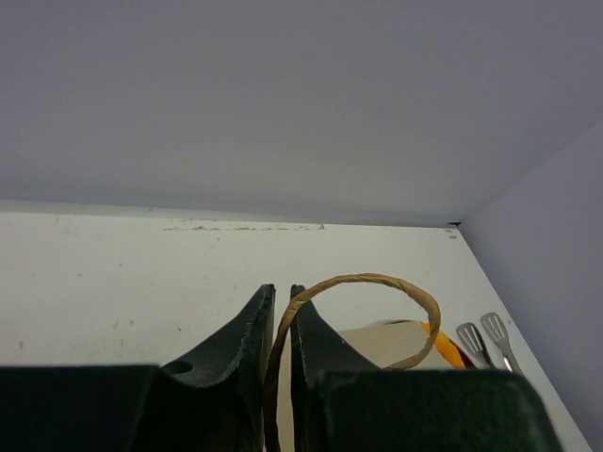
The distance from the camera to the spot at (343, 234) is 27.5 inches.
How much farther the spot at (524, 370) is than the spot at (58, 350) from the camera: 14.8 inches.
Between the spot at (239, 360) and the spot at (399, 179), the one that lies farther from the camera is the spot at (399, 179).
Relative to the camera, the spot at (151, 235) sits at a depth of 19.4 inches.
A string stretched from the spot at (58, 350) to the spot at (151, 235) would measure 6.9 inches.
